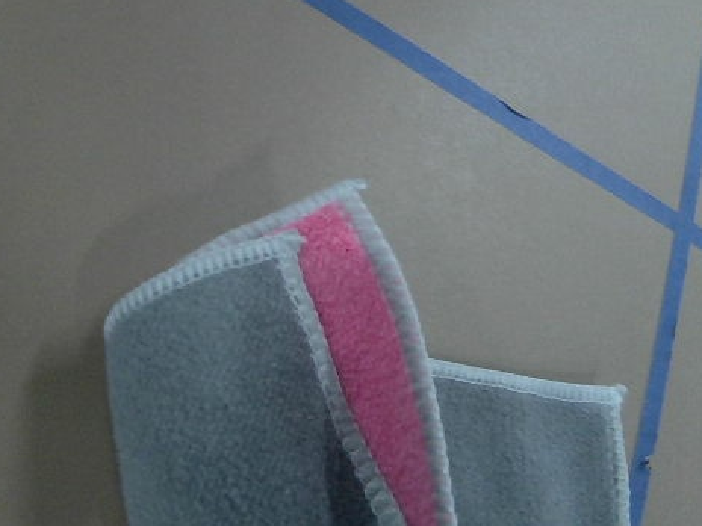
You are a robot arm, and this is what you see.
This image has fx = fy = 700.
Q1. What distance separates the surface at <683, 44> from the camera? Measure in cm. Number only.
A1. 32.4

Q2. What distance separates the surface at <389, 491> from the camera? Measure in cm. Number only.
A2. 17.5

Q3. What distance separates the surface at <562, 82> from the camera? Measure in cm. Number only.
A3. 28.7

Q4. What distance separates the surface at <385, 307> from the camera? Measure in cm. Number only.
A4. 18.3

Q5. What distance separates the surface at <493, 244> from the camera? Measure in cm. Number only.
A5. 25.6

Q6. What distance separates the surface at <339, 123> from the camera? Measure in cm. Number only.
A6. 24.1

